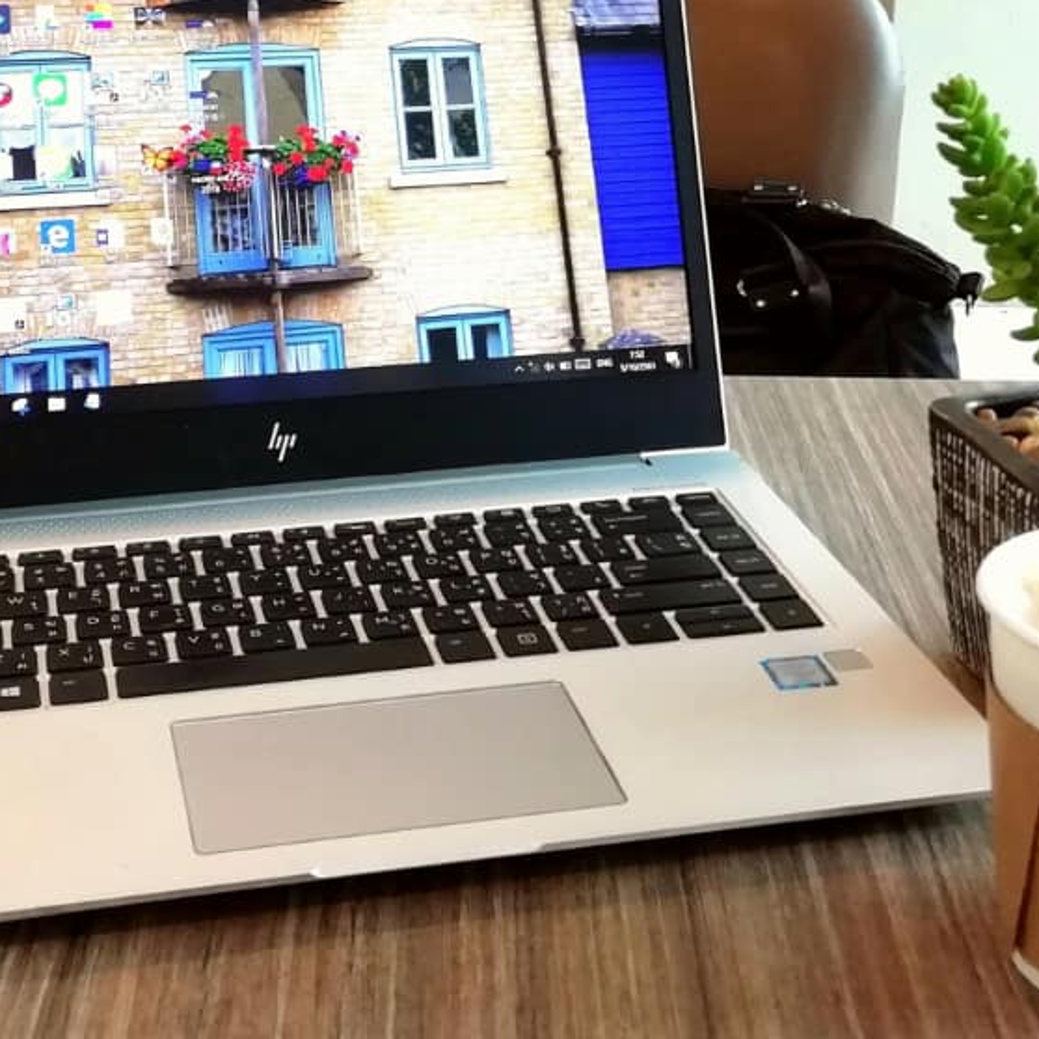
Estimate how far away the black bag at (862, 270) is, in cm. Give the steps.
Edges: (714, 280), (982, 280)
True size ~ 22.0 cm
Size in the image = 982 - 714 = 268 px
Focal length ~ 2020 px
Depth = focal length * true size / size in the image = 2020 * 22.0 / 268 = 165.8 cm
